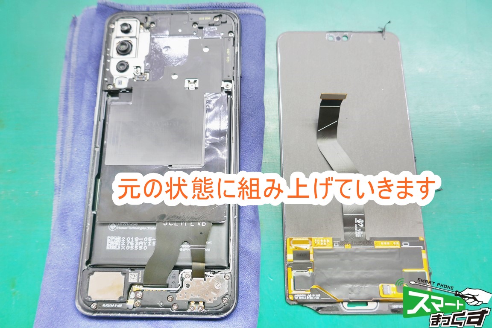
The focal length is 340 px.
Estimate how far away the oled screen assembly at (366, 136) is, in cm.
17.8
